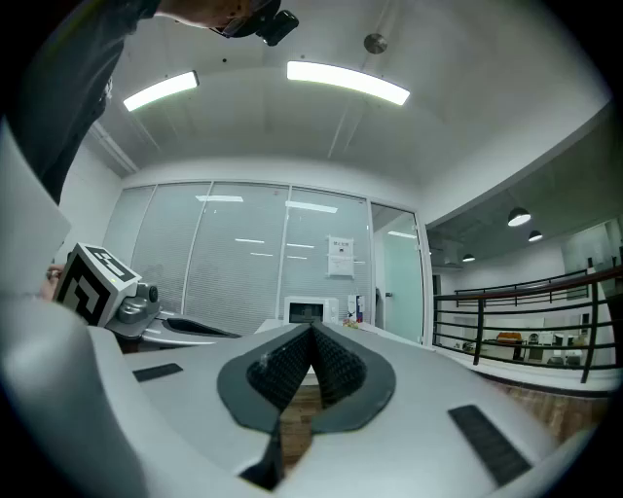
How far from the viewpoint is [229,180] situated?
1719 mm

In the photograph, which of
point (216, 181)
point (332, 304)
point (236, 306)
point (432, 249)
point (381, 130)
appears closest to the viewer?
point (332, 304)

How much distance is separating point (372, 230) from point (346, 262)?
582 mm

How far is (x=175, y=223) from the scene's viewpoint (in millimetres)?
1490

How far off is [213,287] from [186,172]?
1.806 meters

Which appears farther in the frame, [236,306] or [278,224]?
[278,224]

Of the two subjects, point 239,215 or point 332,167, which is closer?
point 239,215

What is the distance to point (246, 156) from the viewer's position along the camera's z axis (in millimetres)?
1868

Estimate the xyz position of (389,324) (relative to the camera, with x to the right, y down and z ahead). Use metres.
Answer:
(1.359, 1.293, 2.221)

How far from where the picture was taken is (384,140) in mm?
2070

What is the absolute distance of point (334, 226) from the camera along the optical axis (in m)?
1.781

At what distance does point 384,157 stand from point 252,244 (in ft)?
8.769

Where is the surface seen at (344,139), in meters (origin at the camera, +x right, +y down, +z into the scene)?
(0.523, -1.776, 2.011)

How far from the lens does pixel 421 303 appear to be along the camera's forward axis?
174.1 cm

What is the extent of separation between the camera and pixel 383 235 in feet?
8.146

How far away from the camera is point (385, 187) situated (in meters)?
2.107

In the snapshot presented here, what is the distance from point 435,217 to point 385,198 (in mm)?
830

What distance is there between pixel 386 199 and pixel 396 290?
1.490 meters

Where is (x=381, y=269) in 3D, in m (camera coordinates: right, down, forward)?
(1.251, 0.359, 2.489)

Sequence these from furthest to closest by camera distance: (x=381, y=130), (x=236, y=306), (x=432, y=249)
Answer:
(x=432, y=249) → (x=381, y=130) → (x=236, y=306)

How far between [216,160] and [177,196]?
31.04 inches

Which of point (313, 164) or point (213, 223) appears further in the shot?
point (313, 164)

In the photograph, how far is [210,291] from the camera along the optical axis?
1386mm
